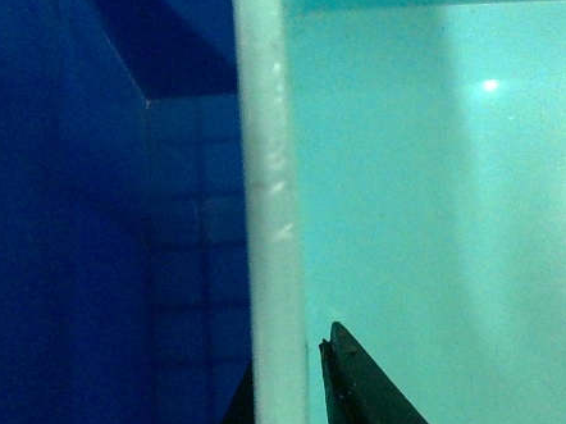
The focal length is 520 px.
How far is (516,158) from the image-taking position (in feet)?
0.51

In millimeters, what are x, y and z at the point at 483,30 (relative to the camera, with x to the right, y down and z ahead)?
(59, -54, 156)

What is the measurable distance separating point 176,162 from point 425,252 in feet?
0.61

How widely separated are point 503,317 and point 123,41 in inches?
7.92

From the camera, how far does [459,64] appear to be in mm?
155

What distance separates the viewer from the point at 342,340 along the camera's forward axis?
92 millimetres

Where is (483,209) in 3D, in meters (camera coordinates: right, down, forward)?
(0.057, -0.001, 0.150)

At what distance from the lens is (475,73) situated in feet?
0.51

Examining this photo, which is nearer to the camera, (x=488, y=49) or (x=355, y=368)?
(x=355, y=368)

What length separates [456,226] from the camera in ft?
0.49

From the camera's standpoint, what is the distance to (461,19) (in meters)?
0.16

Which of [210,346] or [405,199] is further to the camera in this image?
[210,346]

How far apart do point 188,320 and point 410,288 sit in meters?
0.16

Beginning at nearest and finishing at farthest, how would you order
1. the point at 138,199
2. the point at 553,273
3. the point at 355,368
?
the point at 355,368
the point at 553,273
the point at 138,199

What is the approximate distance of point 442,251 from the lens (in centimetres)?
14.8

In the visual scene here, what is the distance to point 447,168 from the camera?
153mm

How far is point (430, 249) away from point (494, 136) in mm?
39

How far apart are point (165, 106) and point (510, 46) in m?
0.20

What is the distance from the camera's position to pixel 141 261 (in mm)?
273

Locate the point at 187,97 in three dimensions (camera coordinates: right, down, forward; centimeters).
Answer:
(-5.6, -6.7, 30.6)

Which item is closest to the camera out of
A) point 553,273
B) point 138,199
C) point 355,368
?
point 355,368

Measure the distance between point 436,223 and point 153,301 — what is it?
0.18 m

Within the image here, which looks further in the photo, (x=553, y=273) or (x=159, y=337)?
(x=159, y=337)
